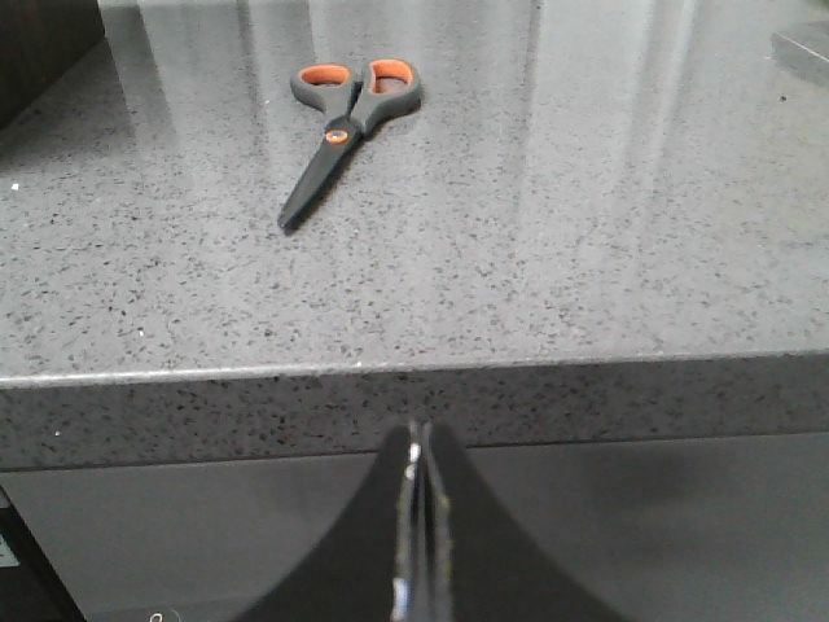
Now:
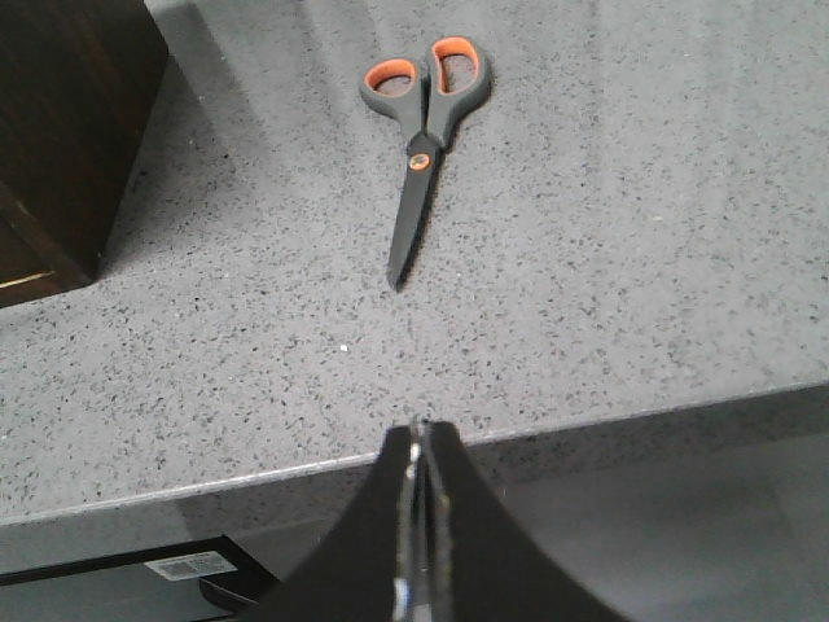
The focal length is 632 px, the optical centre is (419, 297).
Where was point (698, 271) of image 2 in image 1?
[597, 255]
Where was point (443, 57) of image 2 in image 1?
[379, 77]
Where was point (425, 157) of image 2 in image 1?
[343, 133]
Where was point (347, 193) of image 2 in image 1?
[255, 155]
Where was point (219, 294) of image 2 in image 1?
[83, 214]
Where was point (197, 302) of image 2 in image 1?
[54, 217]
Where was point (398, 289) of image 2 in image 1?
[287, 234]
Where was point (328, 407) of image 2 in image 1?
[176, 322]
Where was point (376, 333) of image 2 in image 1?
[252, 266]
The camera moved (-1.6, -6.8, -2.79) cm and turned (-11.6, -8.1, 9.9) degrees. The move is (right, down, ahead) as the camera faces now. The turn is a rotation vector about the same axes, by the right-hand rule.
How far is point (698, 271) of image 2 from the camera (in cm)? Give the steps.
Same point in image 1: (597, 255)
Lens distortion: small
With the camera's turn undone = (597, 255) rotated by (11.6, 8.1, -9.9) degrees = (685, 76)
Disparity in y = 76 - 271 = -195 px
Pixels from centre = 76 - 297 = -221 px
Depth = (focal length * move down - pixels from centre * move ahead) / disparity = (632 * (-6.8) - (-221) * (-2.79)) / (-195) = (-4297.6 - 616.59) / (-195) = -4914.19 / (-195) = 25.2 cm
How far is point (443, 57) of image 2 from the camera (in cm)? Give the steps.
Same point in image 1: (379, 77)
Lens distortion: small
With the camera's turn undone = (379, 77) rotated by (11.6, 8.1, -9.9) degrees = (416, -74)
Disparity in y = -74 - 57 = -131 px
Pixels from centre = -74 - 297 = -371 px
Depth = (focal length * move down - pixels from centre * move ahead) / disparity = (632 * (-6.8) - (-371) * (-2.79)) / (-131) = (-4297.6 - 1035.09) / (-131) = -5332.69 / (-131) = 40.7 cm
